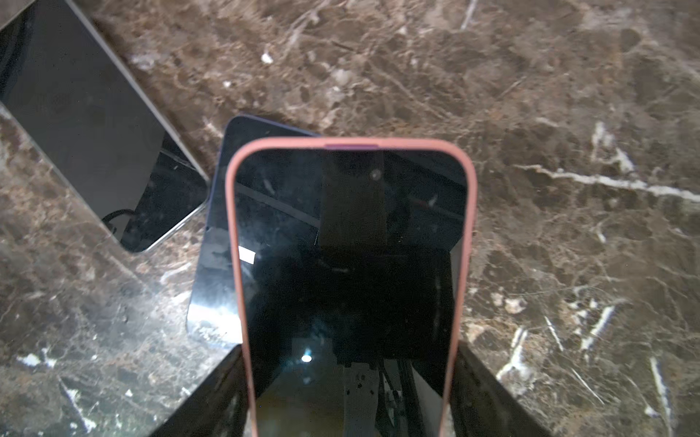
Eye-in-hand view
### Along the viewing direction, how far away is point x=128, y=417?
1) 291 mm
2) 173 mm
2

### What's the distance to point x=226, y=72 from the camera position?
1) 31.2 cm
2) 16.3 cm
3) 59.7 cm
2

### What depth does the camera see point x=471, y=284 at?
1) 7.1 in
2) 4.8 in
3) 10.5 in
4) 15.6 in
1

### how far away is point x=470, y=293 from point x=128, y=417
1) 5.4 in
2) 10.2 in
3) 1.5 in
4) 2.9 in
2

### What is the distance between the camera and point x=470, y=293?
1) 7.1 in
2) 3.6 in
1

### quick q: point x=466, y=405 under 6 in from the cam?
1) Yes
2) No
1

